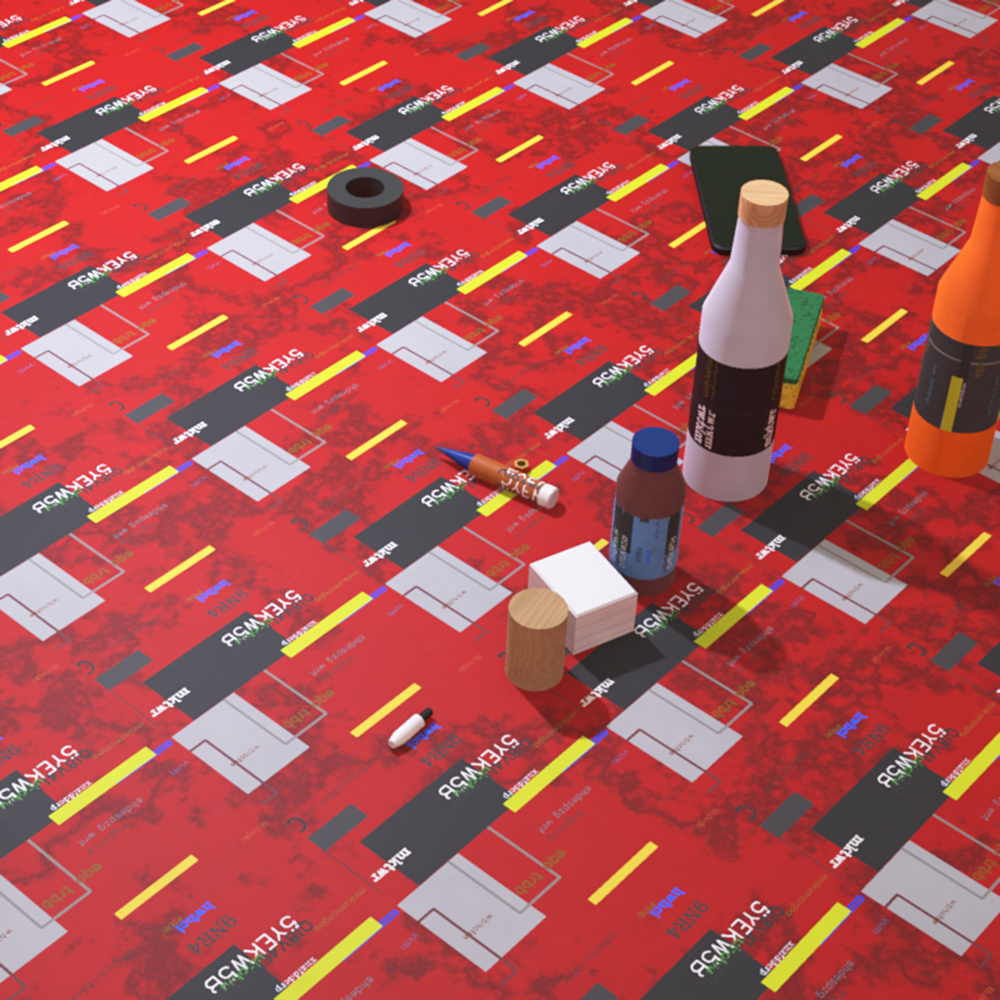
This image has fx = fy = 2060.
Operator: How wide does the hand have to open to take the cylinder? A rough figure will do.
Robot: Maybe 4 cm.
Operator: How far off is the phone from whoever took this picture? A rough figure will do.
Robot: Estimated at 172 cm.
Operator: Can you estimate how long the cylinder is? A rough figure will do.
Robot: That's around 6 cm.
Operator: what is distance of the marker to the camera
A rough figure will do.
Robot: The depth is 141 cm.
